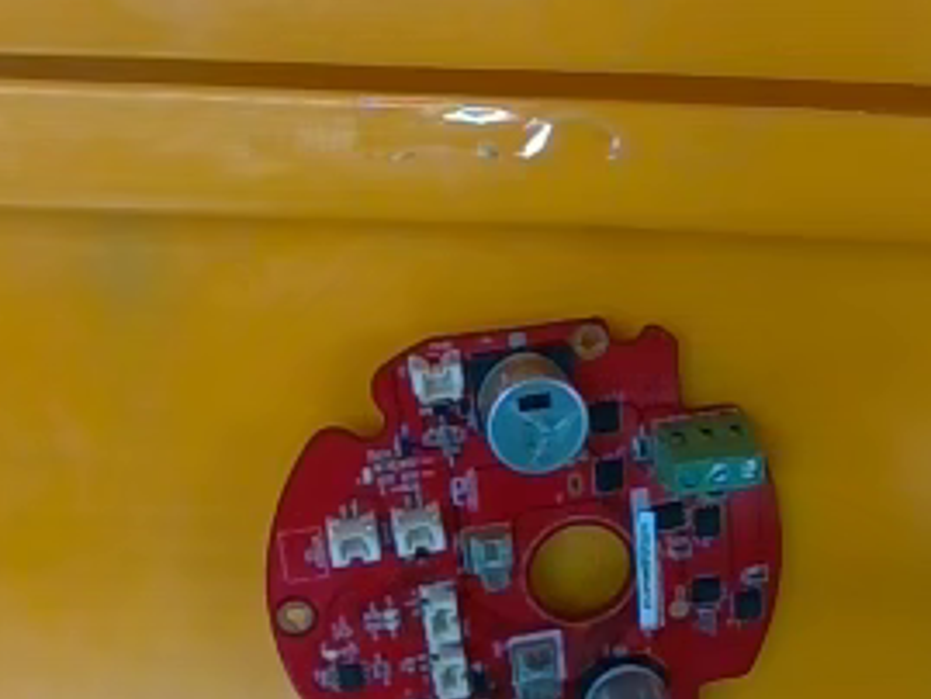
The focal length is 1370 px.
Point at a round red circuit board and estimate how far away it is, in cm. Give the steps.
Pixel: (396, 589)
Edges: (276, 624), (773, 502)
Size in pixels = √((773 - 276)² + (624 - 502)²) = 512 px
Physical size ≈ 9.0 cm
Depth = focal length · physical size / size in pixels = 1370 · 9.0 / 512 = 24.1 cm
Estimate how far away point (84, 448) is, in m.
0.239
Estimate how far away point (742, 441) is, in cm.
23.1
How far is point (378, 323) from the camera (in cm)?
23.2
